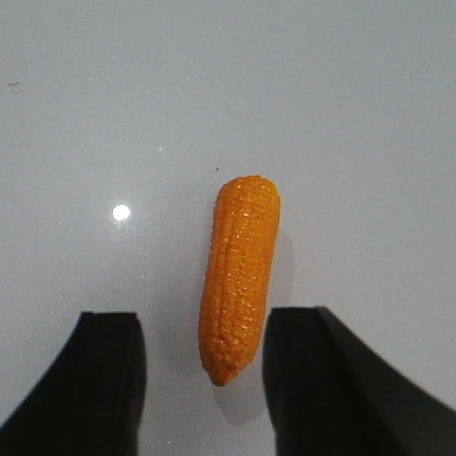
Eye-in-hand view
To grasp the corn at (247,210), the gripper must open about 3.7 cm.
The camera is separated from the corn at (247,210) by 33.1 cm.
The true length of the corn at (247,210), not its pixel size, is 13.3 cm.
